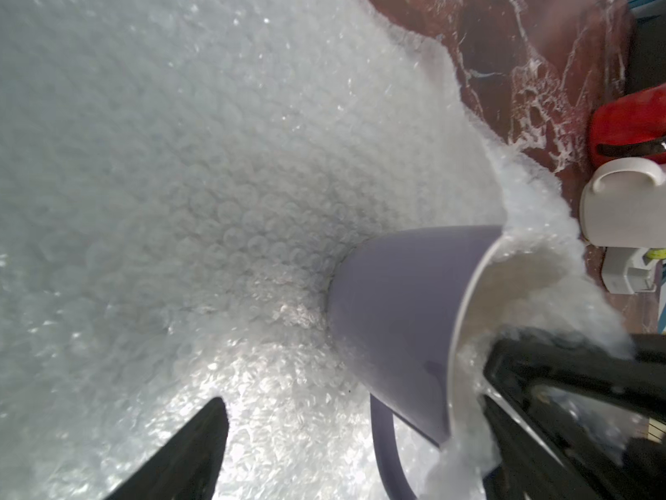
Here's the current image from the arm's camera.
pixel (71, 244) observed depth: 10.0cm
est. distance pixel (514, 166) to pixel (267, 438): 28.2cm
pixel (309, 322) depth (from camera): 14.6cm
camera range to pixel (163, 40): 10.8cm
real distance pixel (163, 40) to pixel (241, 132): 3.8cm
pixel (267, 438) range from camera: 13.7cm
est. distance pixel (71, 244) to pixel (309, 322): 9.7cm
